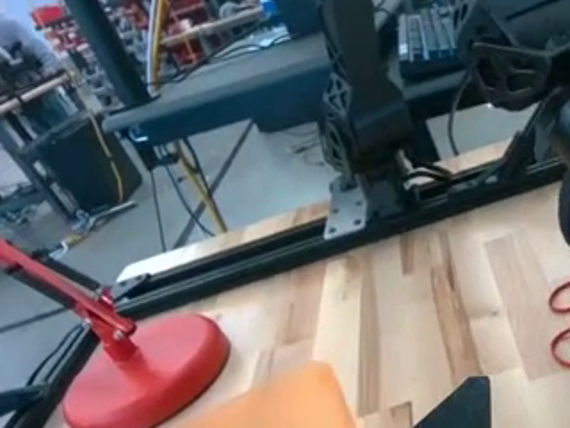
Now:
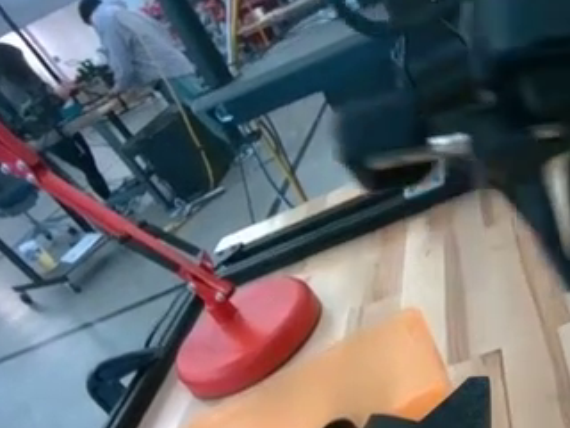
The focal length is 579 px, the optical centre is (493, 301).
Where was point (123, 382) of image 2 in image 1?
out of view
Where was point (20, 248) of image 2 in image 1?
out of view
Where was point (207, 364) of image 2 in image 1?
[99, 406]
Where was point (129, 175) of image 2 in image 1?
[24, 181]
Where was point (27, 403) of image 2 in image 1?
out of view
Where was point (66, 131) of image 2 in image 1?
out of view
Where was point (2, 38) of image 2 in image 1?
out of view
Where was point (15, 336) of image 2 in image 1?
out of view
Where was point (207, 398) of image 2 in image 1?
out of view
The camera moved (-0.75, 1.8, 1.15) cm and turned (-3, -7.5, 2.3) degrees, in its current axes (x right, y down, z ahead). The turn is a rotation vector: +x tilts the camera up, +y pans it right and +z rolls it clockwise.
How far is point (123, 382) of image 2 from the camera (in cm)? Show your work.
In image 1: out of view, so can't triangulate
Estimated depth ≈ 58.5 cm
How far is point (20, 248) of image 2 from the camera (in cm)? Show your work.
In image 1: out of view, so can't triangulate
Estimated depth ≈ 368.7 cm
